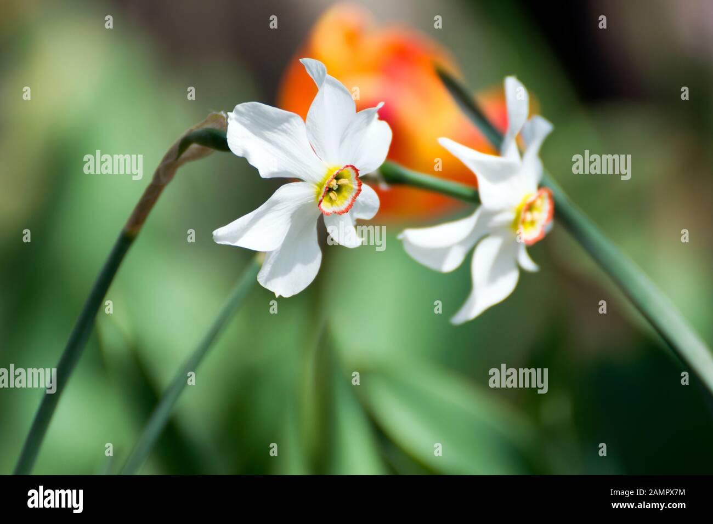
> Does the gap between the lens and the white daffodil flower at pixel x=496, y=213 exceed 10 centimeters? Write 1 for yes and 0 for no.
1
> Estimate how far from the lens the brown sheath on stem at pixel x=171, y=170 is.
23.3 centimeters
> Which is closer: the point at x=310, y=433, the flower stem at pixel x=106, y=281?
The flower stem at pixel x=106, y=281
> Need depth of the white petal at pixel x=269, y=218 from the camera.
22.9 centimeters
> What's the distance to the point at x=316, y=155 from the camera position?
23.2 centimeters
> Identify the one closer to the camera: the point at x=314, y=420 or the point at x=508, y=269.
The point at x=508, y=269
